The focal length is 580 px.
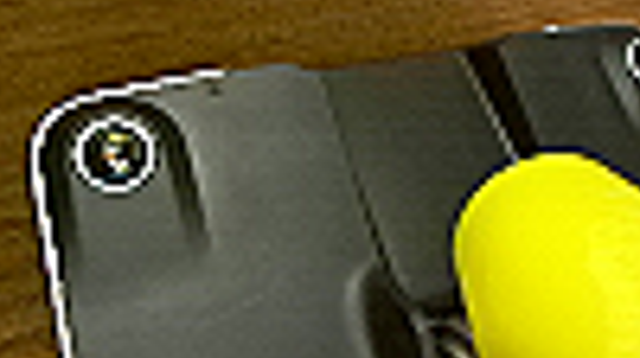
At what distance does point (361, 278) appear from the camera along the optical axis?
45.4cm

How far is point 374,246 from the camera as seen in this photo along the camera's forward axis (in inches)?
18.30

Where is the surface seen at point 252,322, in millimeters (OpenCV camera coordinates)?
(-47, 104, 437)

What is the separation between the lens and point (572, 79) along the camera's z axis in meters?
0.577

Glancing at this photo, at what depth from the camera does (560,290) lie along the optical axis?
5.26 inches

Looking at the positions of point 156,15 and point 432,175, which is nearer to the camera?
point 432,175

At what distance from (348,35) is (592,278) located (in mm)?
719

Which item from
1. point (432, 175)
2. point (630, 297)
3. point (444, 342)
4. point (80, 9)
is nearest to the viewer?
point (630, 297)

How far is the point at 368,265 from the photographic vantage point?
1.502 ft

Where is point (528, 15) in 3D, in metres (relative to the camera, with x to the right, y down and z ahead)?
(0.335, -0.263, 0.889)

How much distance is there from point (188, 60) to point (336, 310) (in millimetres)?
474

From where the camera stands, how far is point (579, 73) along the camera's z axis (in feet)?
1.907

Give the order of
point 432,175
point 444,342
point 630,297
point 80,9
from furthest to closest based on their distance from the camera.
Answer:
point 80,9 > point 432,175 > point 444,342 > point 630,297

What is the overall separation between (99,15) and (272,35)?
0.708 ft

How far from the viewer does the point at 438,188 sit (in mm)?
534

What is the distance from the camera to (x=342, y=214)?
18.51 inches

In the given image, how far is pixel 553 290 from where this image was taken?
135 mm

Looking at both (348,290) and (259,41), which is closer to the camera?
(348,290)

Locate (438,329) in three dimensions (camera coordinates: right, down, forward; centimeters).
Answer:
(8.4, 10.6, 40.6)

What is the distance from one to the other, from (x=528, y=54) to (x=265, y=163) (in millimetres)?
300

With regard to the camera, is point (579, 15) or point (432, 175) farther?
point (579, 15)

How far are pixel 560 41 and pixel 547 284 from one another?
1.718 ft

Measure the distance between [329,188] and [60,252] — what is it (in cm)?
19.6
